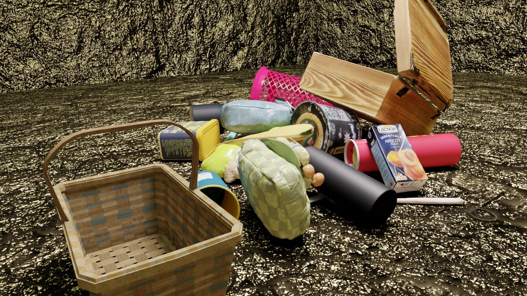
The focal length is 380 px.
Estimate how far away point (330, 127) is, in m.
0.764
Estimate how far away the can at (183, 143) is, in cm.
90.0
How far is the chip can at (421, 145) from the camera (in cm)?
76.7
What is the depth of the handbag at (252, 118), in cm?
94.7
